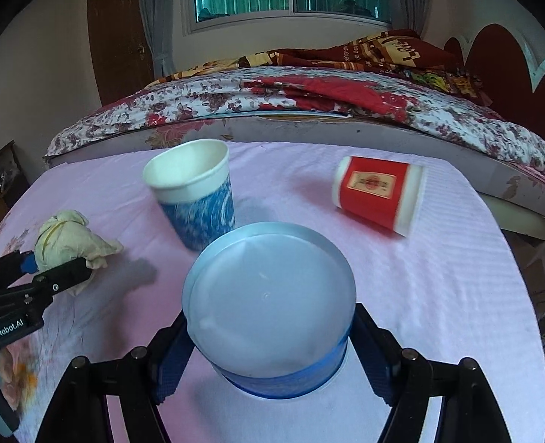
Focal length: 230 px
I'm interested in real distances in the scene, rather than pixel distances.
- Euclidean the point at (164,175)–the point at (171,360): 14.5 cm.
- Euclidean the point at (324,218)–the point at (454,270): 13.7 cm.
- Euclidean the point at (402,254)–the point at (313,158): 18.5 cm.
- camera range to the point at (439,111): 33.8 cm.
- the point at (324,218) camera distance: 21.8 cm.
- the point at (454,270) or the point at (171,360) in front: The point at (171,360).
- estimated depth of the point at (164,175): 17.1 cm.
